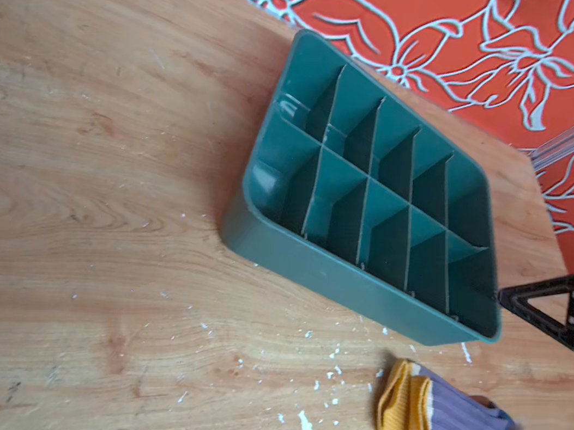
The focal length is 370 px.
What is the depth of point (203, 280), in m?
0.32
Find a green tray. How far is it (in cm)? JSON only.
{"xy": [361, 206], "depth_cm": 37.6}
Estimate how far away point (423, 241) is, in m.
0.45
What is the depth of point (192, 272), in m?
0.32
